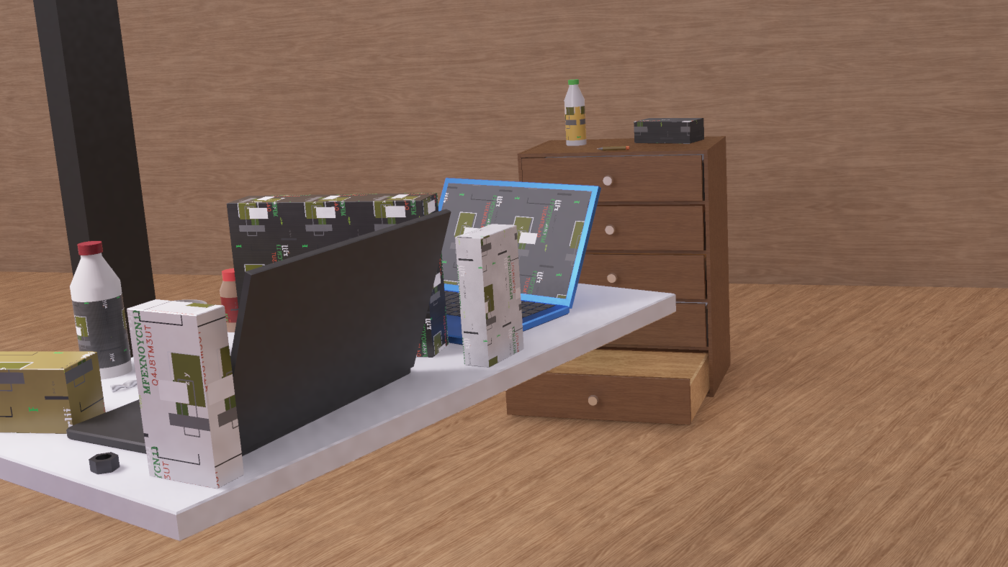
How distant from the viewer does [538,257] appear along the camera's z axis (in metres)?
1.822

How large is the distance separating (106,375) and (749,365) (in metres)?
2.339

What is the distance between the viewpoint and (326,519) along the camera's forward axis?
2.664m

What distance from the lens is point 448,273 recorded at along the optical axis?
1919mm

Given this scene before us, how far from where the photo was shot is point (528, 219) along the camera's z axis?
6.081 feet

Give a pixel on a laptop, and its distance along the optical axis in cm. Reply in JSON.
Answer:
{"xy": [315, 333], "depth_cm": 129.8}

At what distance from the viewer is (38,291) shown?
520.9 cm

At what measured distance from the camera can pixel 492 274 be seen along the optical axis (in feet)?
4.992

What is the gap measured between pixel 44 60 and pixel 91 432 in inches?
58.17

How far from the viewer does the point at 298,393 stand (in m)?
1.317

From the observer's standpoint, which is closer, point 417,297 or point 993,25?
point 417,297

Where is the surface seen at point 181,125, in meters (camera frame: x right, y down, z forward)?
(-1.386, -0.679, 5.203)

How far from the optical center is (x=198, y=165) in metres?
5.221

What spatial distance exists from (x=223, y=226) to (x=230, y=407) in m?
4.181

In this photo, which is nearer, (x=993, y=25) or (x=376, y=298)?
(x=376, y=298)

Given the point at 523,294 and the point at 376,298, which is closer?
the point at 376,298

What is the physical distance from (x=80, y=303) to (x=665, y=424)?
1.860m

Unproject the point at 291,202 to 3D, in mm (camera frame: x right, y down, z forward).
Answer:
(-280, -107, 1596)
